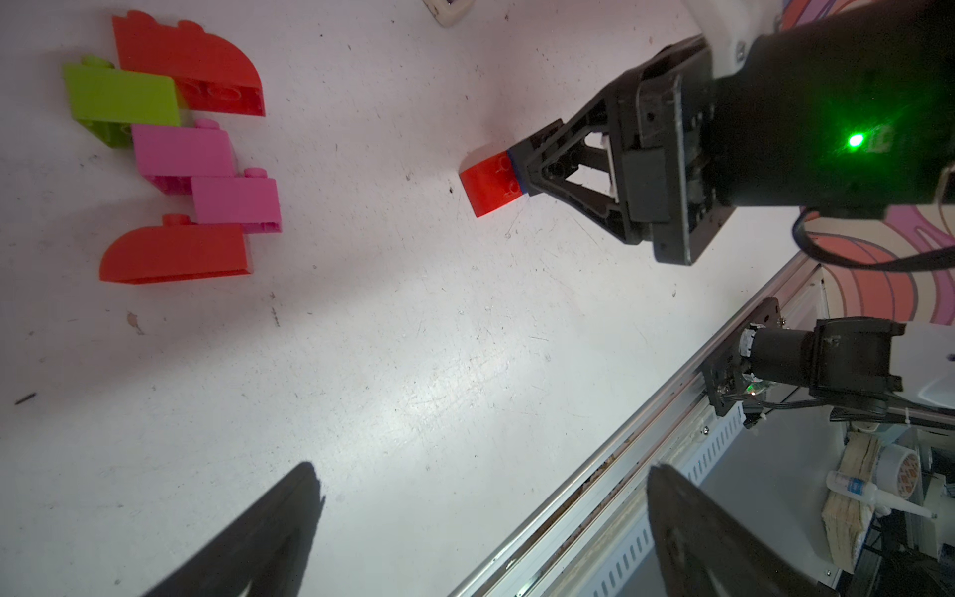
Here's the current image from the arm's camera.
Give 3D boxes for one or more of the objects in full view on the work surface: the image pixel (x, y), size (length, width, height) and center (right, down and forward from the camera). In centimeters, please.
- pink toy block: [168, 157], [3.2, 2.3, 3.1], [-13.0, -5.8, 15.3] cm

